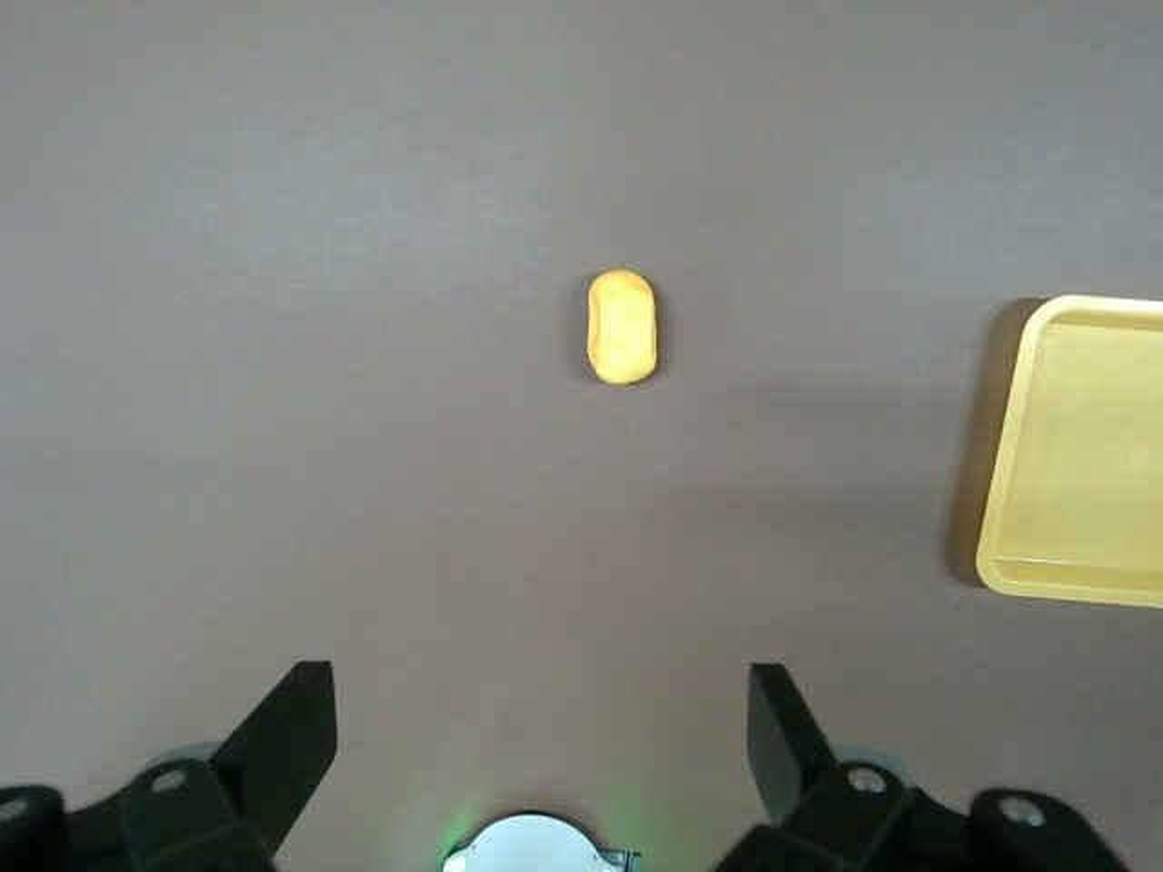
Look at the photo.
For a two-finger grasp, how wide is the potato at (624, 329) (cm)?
5.8 centimetres
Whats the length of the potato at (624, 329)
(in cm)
9.3 centimetres
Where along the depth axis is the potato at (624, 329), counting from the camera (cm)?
56.7 centimetres
